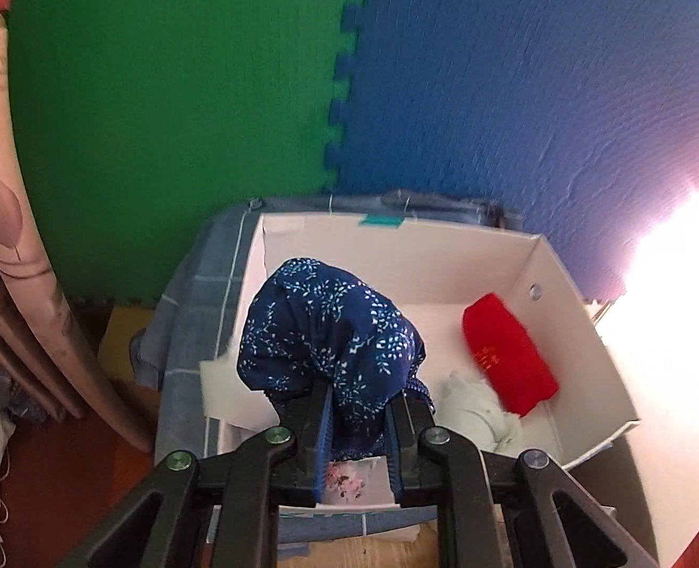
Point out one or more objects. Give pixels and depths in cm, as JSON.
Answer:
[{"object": "red folded garment", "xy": [508, 356], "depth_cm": 28.7}, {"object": "open white shoe box", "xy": [583, 321], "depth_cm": 25.0}, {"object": "blue checked cloth", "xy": [187, 312], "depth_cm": 32.6}]

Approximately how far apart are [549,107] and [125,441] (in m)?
1.15

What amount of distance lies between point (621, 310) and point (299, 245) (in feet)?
3.98

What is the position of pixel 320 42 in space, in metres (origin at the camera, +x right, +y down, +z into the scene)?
(-0.040, -0.321, 0.345)

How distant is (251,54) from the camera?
0.35m

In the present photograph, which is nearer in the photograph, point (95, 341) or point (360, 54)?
point (360, 54)

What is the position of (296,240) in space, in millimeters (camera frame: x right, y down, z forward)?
(-49, -40, 296)

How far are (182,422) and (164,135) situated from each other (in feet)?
1.38

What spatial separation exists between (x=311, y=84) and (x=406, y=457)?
46.2 cm

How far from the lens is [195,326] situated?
31.6 cm

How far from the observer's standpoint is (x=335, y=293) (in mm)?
108

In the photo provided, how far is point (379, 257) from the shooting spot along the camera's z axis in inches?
12.55

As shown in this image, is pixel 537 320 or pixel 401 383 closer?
pixel 401 383

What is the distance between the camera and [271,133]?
446 mm

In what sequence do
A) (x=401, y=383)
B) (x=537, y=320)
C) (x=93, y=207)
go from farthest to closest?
1. (x=93, y=207)
2. (x=537, y=320)
3. (x=401, y=383)

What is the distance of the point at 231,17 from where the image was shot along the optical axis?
298 millimetres

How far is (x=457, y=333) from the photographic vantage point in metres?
0.35

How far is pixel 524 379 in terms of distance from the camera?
27.1cm
